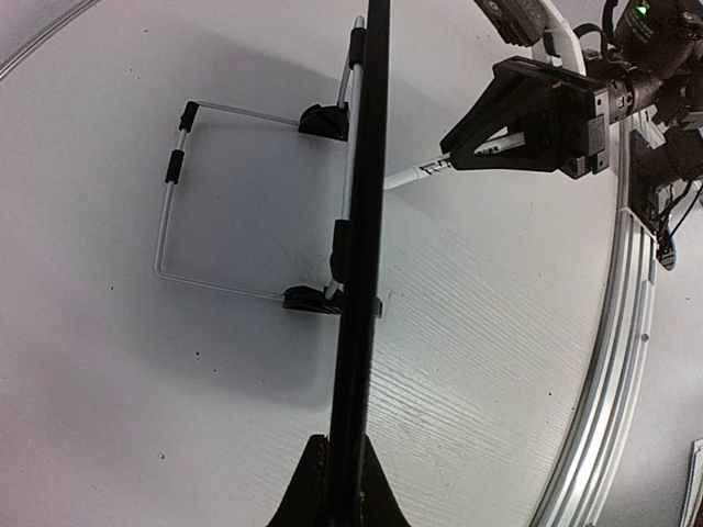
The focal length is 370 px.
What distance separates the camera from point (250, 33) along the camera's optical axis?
341 millimetres

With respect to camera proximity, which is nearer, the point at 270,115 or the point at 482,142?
the point at 482,142

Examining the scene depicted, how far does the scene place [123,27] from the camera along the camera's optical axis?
304 mm

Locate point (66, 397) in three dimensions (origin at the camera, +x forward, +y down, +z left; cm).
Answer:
(20.9, 10.3, 20.1)

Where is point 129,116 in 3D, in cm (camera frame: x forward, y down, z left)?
(28.0, -12.4, 18.9)

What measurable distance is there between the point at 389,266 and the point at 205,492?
0.228m

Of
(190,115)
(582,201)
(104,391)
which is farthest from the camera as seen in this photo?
(582,201)

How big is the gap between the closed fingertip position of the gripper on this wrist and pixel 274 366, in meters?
0.175

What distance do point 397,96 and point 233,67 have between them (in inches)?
6.68

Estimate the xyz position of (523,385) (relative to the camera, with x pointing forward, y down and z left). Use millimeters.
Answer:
(311, 122, -171)

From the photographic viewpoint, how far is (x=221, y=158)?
0.293m

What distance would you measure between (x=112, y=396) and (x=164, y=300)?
82 mm

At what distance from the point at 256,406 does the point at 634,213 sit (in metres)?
0.542

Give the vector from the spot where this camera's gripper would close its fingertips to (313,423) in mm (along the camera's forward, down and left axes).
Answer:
(161, 70, 21)

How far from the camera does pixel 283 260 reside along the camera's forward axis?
0.284 meters

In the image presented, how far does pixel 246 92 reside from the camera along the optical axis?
0.318 metres

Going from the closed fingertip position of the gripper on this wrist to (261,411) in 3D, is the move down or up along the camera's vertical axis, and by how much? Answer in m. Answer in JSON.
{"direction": "down", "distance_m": 0.058}

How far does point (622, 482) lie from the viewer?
30.2cm

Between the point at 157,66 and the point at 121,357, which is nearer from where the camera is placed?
the point at 121,357

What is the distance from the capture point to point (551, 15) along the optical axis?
6.75 inches

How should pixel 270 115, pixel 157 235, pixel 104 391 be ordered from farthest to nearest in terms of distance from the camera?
1. pixel 270 115
2. pixel 157 235
3. pixel 104 391

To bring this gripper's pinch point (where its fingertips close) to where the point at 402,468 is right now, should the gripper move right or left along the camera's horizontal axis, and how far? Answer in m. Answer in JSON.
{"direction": "right", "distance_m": 0.048}

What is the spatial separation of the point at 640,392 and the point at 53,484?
0.610 meters

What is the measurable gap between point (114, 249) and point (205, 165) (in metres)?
0.101

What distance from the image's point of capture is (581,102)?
187mm

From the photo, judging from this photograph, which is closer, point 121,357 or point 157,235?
point 121,357

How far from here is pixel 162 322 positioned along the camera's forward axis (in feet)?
0.806
